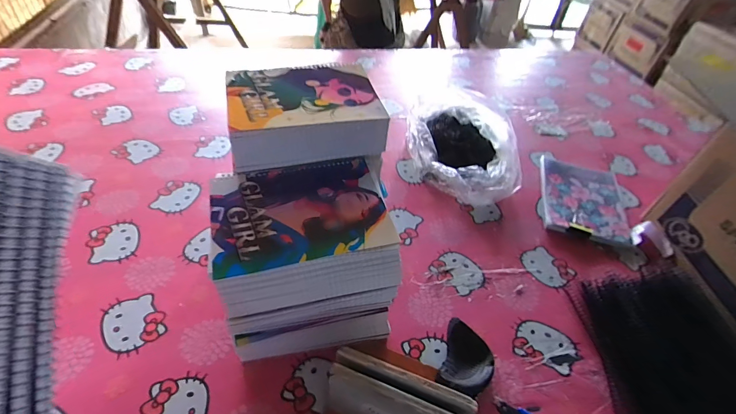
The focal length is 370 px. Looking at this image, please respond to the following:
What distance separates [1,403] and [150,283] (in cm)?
37.1

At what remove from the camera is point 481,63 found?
1.220 metres

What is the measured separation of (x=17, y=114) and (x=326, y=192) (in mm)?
813

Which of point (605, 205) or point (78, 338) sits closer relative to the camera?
point (78, 338)

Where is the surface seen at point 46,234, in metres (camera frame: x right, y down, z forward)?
(-0.206, 0.018, 0.234)

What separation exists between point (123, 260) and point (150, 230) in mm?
64

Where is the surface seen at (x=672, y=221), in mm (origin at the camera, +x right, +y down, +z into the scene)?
(544, 26, 654)

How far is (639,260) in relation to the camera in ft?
2.132

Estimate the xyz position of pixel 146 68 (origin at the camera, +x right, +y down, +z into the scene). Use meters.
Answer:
(-0.592, -0.369, 0.977)

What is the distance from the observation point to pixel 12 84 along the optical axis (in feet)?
2.846

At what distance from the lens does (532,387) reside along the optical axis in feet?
1.586

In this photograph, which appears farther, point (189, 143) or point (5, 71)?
point (5, 71)

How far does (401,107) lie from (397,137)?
0.442 ft

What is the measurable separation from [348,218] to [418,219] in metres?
0.273

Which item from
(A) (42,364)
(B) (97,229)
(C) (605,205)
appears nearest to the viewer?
(A) (42,364)

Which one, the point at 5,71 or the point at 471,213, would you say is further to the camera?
the point at 5,71

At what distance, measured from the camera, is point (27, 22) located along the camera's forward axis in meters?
1.914

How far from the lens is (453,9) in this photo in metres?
2.079

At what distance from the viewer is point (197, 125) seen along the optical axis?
2.682 feet

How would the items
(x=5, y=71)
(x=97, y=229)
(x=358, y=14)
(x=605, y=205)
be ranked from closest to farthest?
(x=97, y=229) < (x=605, y=205) < (x=5, y=71) < (x=358, y=14)

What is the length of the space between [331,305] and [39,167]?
298 millimetres

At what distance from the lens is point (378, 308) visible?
46.8 centimetres

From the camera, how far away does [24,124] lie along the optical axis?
30.18 inches
